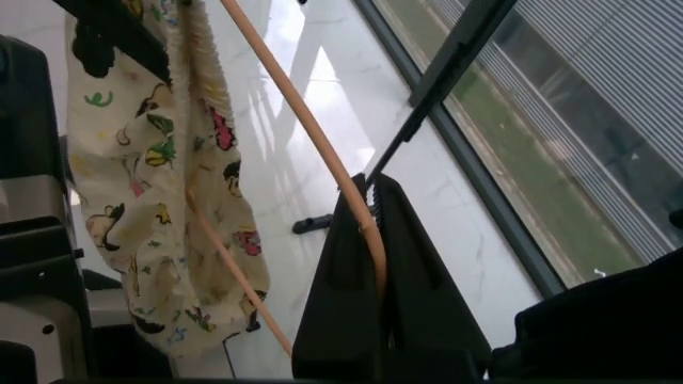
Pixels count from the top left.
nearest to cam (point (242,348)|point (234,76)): point (242,348)
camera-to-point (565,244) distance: 1.34 meters
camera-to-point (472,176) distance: 1.65 meters
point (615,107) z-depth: 1.15 meters
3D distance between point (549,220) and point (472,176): 0.39 meters
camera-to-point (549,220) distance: 1.38 meters
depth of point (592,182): 1.23 meters
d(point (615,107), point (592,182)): 0.27 meters
